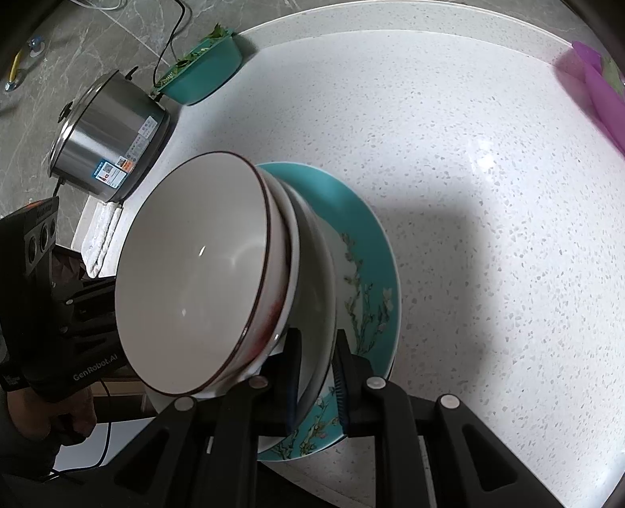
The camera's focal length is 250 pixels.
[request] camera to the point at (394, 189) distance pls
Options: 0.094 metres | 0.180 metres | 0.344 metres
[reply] 0.180 metres
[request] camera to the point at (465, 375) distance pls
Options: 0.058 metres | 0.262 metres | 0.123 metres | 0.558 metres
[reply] 0.123 metres
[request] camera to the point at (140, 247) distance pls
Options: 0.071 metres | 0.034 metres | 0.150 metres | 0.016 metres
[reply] 0.150 metres
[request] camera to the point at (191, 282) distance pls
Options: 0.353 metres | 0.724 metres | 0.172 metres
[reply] 0.172 metres
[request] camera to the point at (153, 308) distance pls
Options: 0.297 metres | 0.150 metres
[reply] 0.150 metres
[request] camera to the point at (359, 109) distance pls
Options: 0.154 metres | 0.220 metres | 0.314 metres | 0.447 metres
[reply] 0.220 metres
